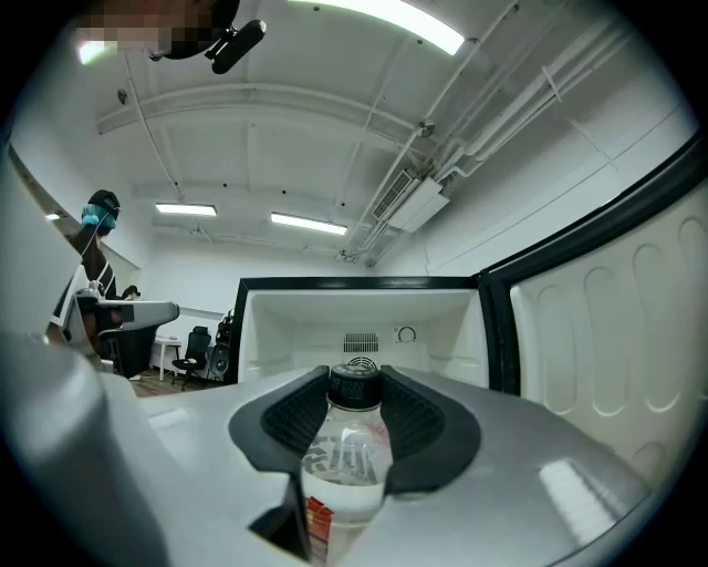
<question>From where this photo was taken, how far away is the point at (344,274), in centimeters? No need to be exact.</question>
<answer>About 431 centimeters</answer>
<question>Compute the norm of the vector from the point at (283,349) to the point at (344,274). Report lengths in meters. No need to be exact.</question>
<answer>About 3.99 meters</answer>
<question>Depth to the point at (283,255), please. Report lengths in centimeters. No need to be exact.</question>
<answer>About 383 centimeters</answer>
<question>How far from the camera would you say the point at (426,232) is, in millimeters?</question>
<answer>About 2808 millimeters</answer>
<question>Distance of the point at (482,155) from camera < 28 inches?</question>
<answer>No</answer>
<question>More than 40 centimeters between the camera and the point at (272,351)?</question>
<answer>No</answer>
